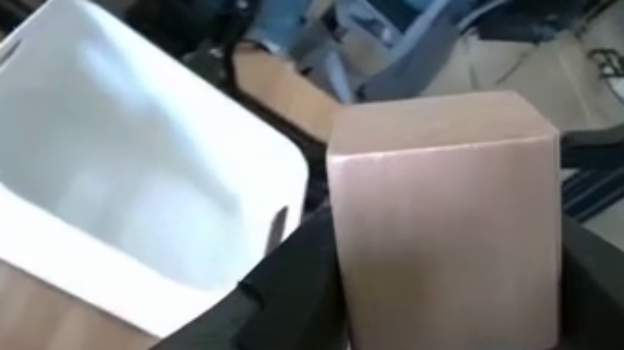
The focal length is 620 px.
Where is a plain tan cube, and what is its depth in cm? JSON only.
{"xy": [446, 194], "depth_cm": 8.4}
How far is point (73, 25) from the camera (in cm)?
38.6
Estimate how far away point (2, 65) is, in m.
0.33
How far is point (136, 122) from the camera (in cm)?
43.0
